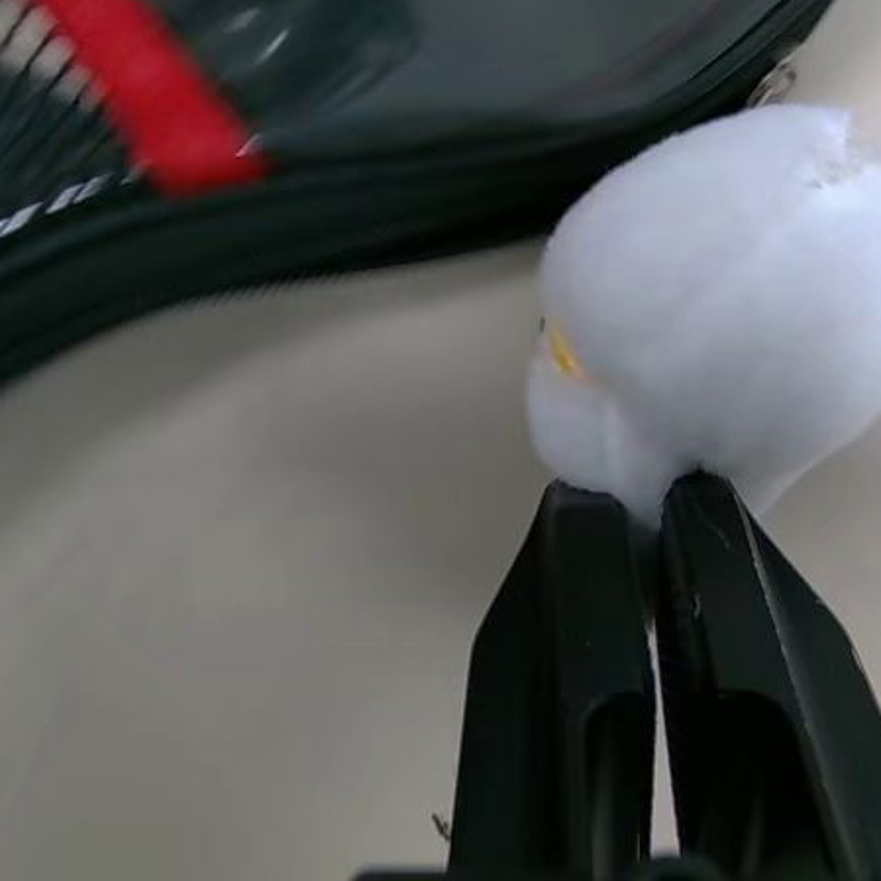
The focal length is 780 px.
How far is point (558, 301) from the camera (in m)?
0.079
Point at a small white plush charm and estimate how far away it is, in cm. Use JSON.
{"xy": [746, 287], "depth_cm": 7.0}
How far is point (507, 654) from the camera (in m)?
0.068
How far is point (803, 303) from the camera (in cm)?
7.1
